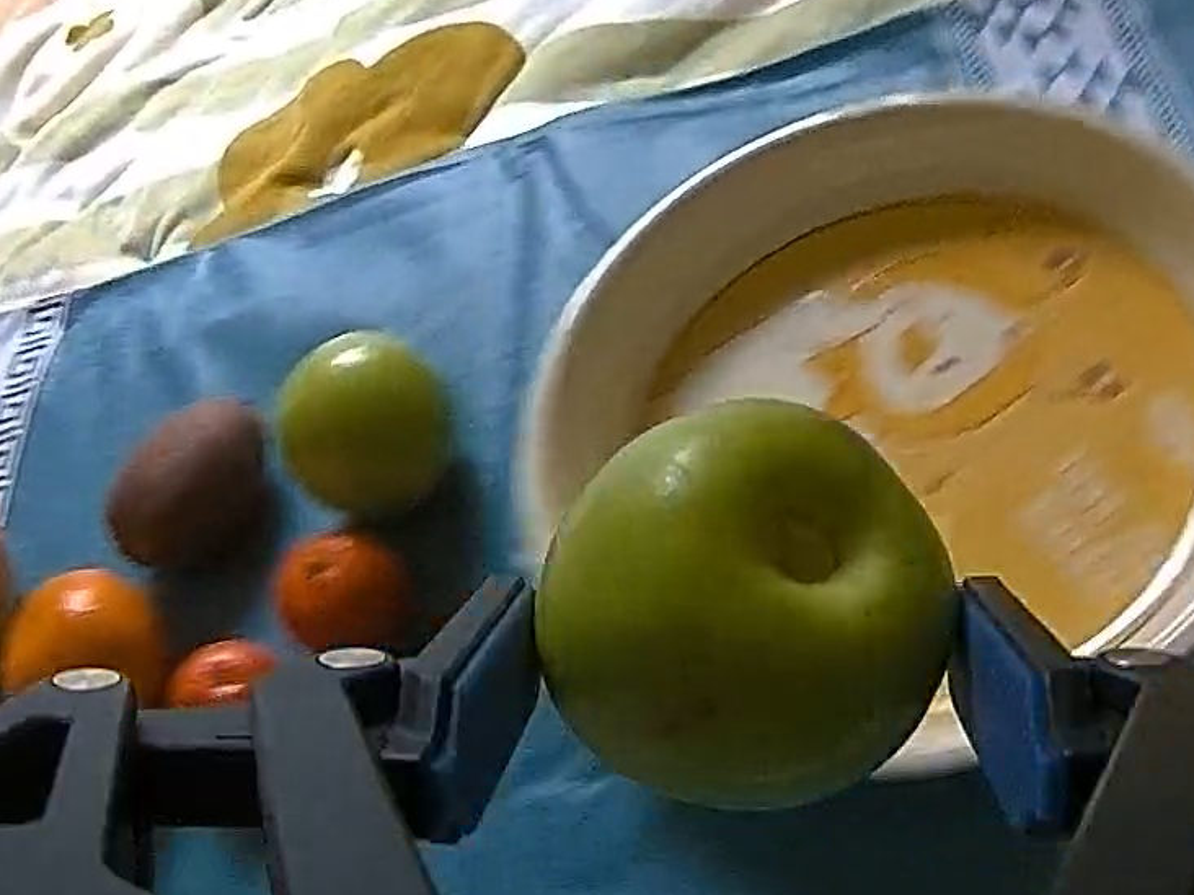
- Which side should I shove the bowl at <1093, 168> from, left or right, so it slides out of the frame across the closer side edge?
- left
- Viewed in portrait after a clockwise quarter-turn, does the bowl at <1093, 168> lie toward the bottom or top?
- bottom
